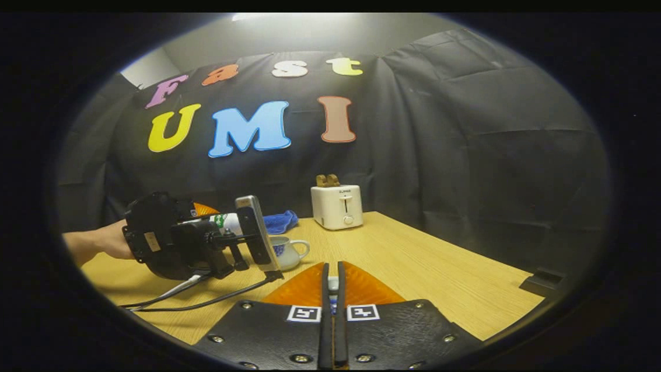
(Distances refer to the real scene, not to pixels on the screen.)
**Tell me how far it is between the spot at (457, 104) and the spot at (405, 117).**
258 millimetres.

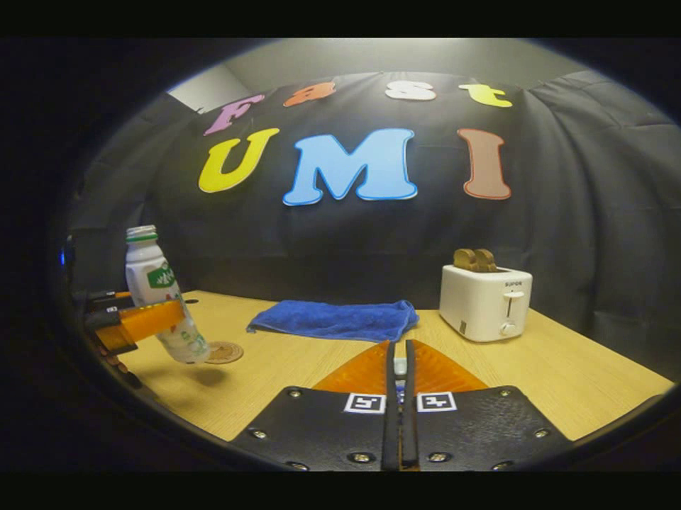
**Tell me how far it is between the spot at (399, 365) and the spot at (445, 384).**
31 millimetres.

